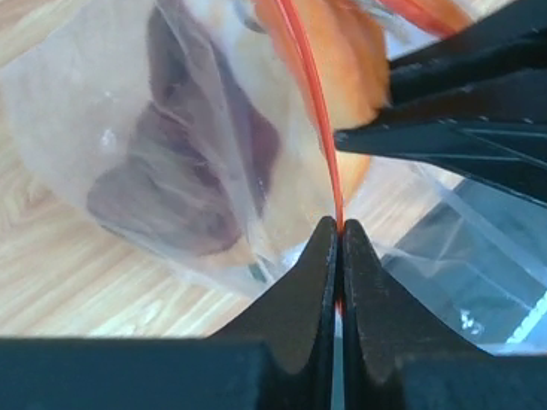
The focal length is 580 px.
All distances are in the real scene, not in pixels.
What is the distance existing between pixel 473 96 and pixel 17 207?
280mm

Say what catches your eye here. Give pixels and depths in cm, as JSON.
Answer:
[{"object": "dark maroon meat slice", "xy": [178, 181], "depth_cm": 34.2}]

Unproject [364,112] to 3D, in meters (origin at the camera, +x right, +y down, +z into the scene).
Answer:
(0.024, -0.025, 0.154)

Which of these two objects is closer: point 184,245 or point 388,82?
point 388,82

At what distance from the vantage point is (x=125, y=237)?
0.36 m

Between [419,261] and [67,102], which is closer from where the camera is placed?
[67,102]

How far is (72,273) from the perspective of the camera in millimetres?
349

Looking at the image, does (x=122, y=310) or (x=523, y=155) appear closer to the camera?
(x=523, y=155)

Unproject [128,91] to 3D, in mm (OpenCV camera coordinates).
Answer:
(-83, -66, 344)

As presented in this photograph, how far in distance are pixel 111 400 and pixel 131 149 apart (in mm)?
323

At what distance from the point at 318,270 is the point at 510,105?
5.7 centimetres

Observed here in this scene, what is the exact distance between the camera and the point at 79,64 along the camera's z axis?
0.34 m

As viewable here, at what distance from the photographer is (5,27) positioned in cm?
33.0

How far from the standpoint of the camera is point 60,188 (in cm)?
34.4

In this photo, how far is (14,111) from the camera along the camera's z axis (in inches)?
13.16

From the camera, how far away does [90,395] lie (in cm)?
3.4

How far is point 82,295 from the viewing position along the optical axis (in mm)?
352

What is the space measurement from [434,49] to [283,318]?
8.7cm
